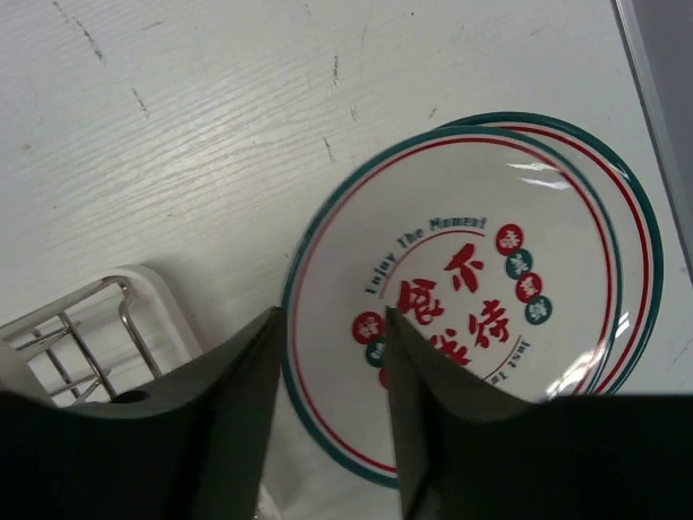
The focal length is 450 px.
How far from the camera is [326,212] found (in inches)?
10.18

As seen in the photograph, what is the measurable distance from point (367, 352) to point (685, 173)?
239 millimetres

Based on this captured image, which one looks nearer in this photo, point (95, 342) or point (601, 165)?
point (95, 342)

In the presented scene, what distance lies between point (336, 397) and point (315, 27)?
21.4 centimetres

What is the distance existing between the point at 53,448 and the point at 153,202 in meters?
0.229

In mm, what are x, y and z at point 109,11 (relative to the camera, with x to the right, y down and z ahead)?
(-122, -127, 229)

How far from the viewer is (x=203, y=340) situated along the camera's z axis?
0.263m

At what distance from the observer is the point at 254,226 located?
0.839ft

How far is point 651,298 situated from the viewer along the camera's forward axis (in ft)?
0.914

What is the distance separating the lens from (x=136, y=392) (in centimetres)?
7.9

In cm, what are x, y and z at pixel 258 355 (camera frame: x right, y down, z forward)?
(-2.1, 2.2, 10.5)

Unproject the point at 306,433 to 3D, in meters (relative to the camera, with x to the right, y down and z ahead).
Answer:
(-0.026, 0.111, 0.281)

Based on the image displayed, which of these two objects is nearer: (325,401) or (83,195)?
(83,195)

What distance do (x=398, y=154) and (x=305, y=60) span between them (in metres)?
0.072

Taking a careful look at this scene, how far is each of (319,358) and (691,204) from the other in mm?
264

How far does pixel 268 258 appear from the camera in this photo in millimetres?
260

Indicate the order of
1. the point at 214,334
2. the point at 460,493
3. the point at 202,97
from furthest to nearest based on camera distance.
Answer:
the point at 214,334 → the point at 202,97 → the point at 460,493

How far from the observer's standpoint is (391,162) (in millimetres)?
257

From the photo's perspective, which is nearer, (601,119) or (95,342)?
(95,342)

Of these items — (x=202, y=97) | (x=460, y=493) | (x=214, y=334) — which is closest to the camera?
(x=460, y=493)

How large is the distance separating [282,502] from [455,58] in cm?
29.6

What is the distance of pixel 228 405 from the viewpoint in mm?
79

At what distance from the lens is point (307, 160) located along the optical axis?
0.831ft
